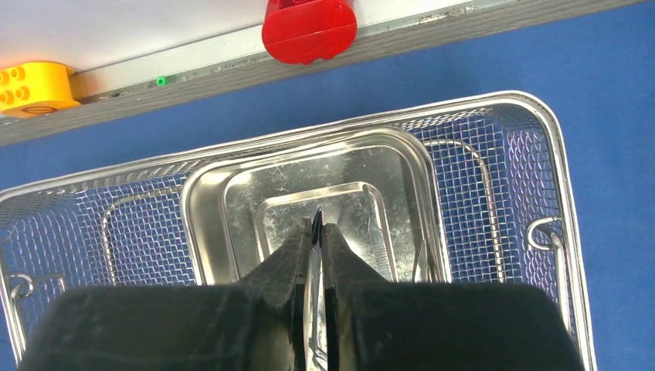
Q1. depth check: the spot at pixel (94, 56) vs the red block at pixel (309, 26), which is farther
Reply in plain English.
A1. It would be the spot at pixel (94, 56).

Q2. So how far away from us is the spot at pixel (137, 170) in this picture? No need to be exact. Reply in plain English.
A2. The depth is 8 inches.

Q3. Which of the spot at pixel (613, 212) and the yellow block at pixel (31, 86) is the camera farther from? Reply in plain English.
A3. Farther: the yellow block at pixel (31, 86)

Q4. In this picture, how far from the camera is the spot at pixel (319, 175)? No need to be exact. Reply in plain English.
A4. 10 inches from the camera.

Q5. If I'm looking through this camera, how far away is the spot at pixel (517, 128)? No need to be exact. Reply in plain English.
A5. Roughly 8 inches.

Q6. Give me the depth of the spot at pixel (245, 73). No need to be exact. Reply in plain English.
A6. About 10 inches.

